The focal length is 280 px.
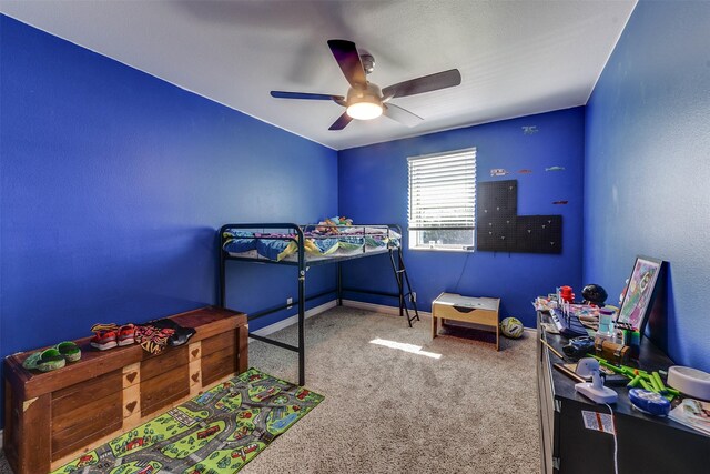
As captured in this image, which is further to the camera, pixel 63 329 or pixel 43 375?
pixel 63 329

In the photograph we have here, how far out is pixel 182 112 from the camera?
2.51 meters

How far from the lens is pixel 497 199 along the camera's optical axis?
10.9ft

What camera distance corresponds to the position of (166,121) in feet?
7.87

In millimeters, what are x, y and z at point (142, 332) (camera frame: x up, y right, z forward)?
(-643, -1432, 1906)

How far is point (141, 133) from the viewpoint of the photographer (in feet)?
7.32

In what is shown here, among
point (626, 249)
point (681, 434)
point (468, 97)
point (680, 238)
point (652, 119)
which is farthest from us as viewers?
point (468, 97)

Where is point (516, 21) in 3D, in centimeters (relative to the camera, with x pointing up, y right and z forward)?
(130, 98, 171)

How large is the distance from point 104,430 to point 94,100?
7.03ft

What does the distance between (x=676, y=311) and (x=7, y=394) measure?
11.0ft

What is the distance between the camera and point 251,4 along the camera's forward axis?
1566 millimetres

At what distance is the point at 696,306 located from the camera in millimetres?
1020

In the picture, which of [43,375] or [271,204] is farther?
[271,204]

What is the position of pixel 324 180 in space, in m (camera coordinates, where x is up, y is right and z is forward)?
(0.85, -0.46, 4.23)

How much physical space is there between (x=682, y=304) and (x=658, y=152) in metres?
0.69

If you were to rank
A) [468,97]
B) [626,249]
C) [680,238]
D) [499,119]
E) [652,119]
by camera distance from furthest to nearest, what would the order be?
[499,119] → [468,97] → [626,249] → [652,119] → [680,238]

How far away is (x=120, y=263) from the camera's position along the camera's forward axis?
211 centimetres

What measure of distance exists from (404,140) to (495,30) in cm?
216

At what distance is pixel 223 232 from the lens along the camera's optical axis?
2.76m

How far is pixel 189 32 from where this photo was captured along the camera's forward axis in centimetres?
179

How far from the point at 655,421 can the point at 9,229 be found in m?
3.02

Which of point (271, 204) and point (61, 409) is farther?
point (271, 204)

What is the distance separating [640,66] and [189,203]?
324 cm
